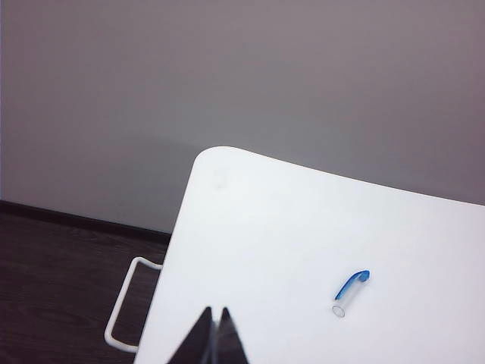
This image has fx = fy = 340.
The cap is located 0.294 metres from the end effector's fingertips.
